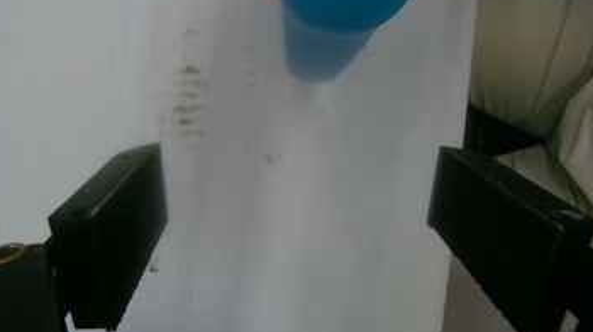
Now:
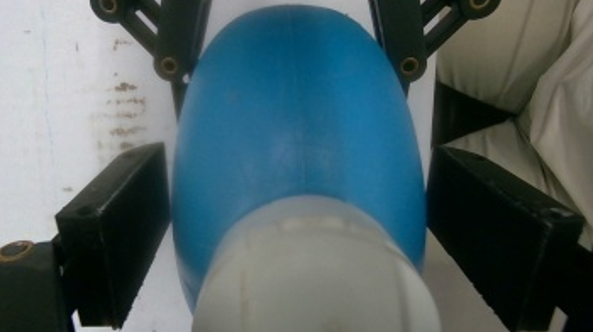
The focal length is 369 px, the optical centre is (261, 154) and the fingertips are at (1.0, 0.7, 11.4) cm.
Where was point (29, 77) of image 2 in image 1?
[109, 56]
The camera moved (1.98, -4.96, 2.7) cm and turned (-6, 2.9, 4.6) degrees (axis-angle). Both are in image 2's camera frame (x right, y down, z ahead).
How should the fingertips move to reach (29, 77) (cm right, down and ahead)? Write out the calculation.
Same point in image 1: (109, 56)
Lens distortion: small
Corrected for the turn = (109, 56) rotated by (6, -2.9, -4.6) degrees = (72, 25)
Parallax in y = 25 - 77 = -52 px
Pixels from centre = 25 - 154 = -129 px
Depth = (focal length * move down - pixels from centre * move ahead) / parallax = (369 * (-4.96) - (-129) * 2.7) / (-52) = (-1830.24 - (-348.3)) / (-52) = -1481.94 / (-52) = 28.5 cm
Right of the camera ≈ -18.1 cm
Down from the camera ≈ -6.1 cm
From the fingertips = (right, down, depth) - fingertips = (-18.1, -6.1, 28.5) - (1.0, 0.7, 11.4) = (-19.1, -6.8, 17.1) cm
Would closing now pinch that exact spot? no
